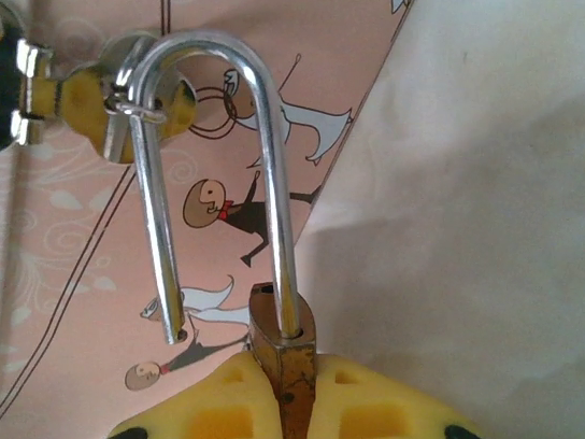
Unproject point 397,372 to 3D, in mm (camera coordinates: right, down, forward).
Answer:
(23, 34, 95)

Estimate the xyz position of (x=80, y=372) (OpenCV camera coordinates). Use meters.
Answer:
(-0.058, 0.042, 0.114)

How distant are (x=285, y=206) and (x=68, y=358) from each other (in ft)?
0.252

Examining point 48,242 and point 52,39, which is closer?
point 52,39

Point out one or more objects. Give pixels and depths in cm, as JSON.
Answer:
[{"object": "brass padlock", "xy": [284, 348], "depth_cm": 7.9}, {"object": "metal latch", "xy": [2, 78], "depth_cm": 6.8}]

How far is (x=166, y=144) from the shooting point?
90mm

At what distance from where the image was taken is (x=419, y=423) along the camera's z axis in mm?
64

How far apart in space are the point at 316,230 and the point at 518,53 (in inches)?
2.46

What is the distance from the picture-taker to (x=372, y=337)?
3.96 inches

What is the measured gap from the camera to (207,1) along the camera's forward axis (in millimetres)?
79

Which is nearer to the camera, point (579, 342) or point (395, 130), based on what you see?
point (579, 342)

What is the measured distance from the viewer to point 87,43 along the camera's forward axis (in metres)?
0.074

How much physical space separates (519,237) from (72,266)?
9.5cm

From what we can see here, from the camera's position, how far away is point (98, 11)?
7.1 centimetres

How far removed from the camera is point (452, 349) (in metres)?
0.085

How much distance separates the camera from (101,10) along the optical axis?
2.79 inches

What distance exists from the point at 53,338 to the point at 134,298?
0.074ft
